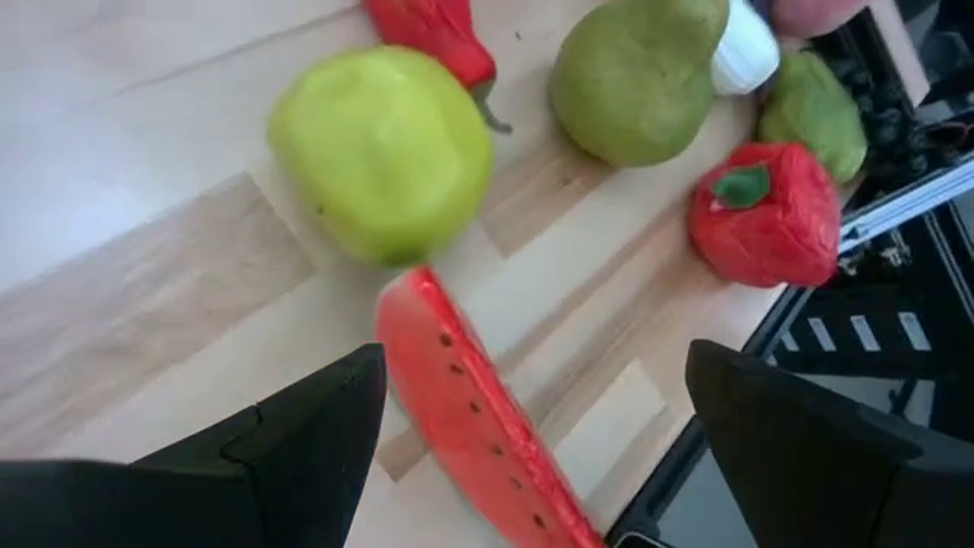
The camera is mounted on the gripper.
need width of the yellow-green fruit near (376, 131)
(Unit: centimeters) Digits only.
6.4
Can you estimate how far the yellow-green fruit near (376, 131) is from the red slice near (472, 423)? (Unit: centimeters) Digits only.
9.9
